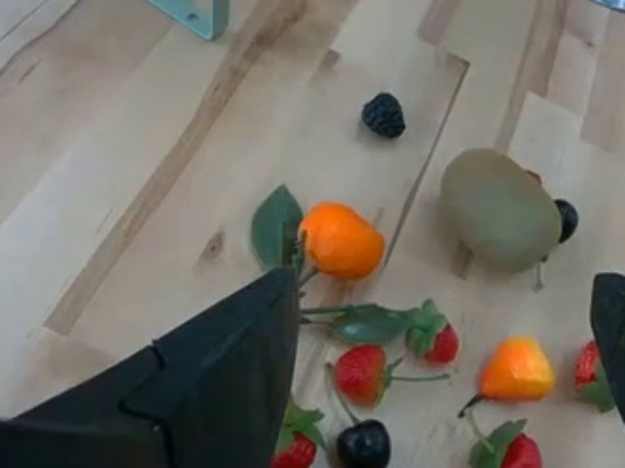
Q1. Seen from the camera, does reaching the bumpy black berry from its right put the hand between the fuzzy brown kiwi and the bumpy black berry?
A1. yes

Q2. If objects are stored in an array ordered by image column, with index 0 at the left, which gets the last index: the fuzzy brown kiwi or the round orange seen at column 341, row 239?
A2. the fuzzy brown kiwi

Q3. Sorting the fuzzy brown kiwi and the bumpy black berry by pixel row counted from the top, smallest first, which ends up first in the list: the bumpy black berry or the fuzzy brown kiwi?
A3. the bumpy black berry

